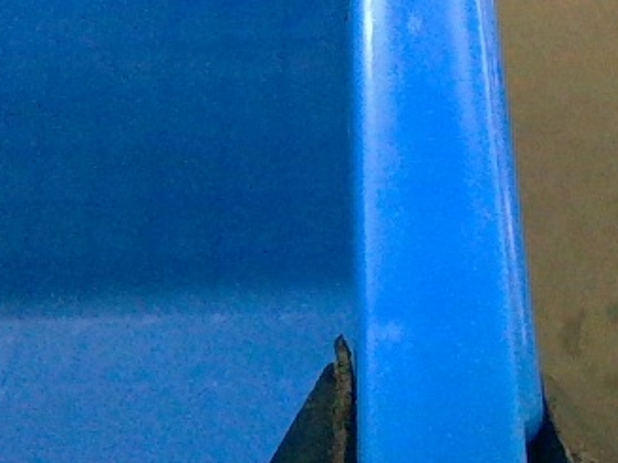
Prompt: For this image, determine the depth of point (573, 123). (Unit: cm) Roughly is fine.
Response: Somewhere near 60 cm.

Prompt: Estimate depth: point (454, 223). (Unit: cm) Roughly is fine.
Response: The depth is 7 cm.

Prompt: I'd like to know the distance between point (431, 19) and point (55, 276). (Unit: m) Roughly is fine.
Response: My estimate is 0.20 m.

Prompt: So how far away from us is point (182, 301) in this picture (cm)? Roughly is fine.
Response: Depth: 25 cm.

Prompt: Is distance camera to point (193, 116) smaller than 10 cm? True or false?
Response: False.

